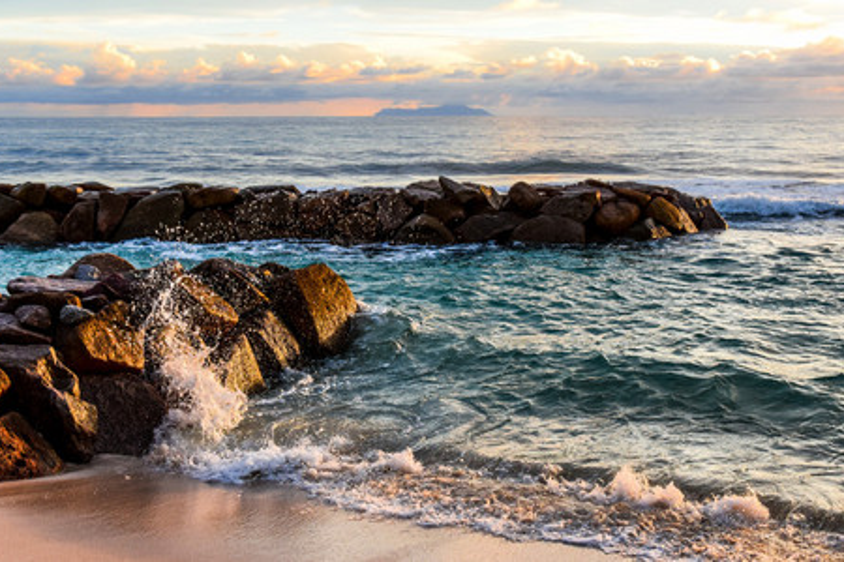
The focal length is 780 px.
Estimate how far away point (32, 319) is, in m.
6.06
